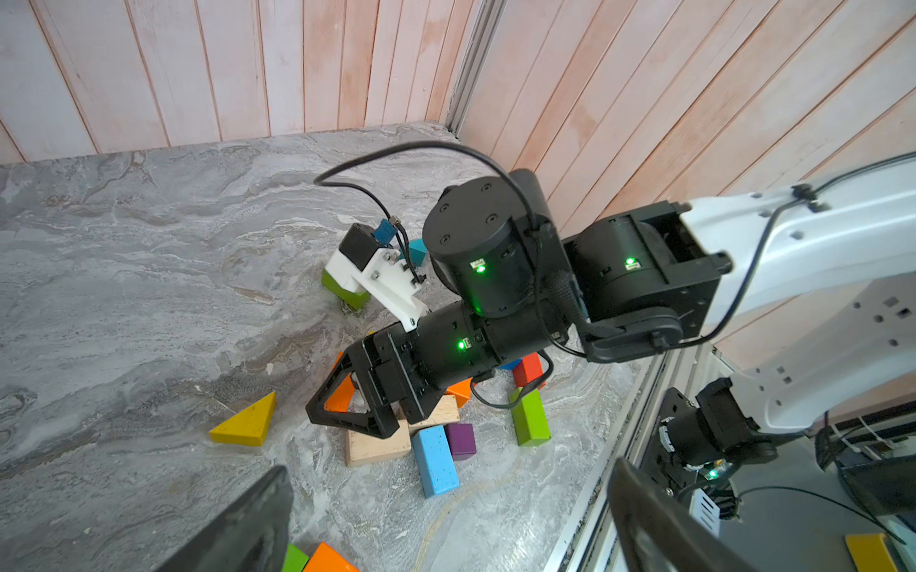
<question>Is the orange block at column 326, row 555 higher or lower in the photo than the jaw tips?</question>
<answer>lower</answer>
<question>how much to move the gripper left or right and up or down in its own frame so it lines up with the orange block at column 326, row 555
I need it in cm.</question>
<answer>left: 9.6 / down: 19.6</answer>
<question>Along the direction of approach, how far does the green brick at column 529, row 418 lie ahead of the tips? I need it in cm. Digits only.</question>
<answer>21.4</answer>
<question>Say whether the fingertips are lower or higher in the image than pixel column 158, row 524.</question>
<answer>higher</answer>
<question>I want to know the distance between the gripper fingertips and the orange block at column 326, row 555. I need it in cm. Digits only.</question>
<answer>23.0</answer>
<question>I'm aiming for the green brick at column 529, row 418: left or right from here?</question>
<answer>right</answer>
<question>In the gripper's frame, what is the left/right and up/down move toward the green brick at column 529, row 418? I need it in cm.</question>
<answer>right: 9.5 / down: 20.8</answer>
